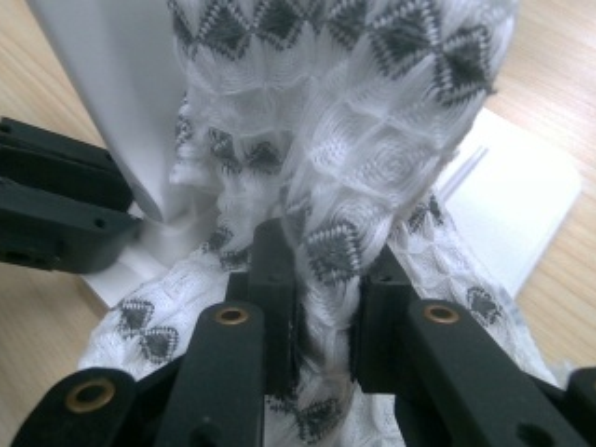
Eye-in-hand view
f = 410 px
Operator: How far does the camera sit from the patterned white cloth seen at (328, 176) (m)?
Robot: Approx. 0.073 m
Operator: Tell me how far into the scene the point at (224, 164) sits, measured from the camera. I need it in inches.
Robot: Approx. 3.5 in
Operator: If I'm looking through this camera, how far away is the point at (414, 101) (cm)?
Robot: Approx. 6.7 cm
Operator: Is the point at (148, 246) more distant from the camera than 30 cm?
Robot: Nope
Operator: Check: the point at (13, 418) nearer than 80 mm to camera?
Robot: Nope
